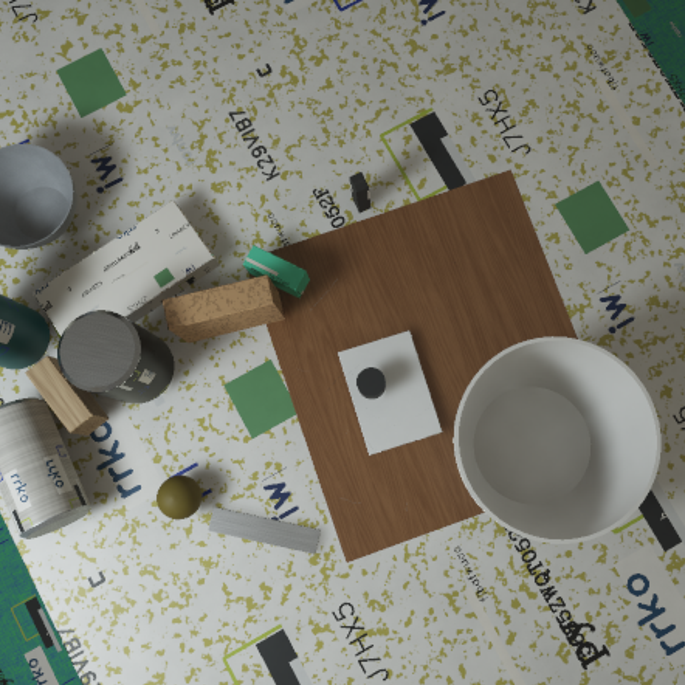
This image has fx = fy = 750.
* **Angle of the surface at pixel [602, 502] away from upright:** 12°
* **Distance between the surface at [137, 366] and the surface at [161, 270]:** 5.3 inches
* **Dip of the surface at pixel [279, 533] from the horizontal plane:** 0°
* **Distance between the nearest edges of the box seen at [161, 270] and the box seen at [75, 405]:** 0.6 inches
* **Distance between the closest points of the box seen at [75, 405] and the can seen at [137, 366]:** 0.7 inches
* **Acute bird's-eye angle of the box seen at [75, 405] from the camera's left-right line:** 51°
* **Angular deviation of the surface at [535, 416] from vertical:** 90°
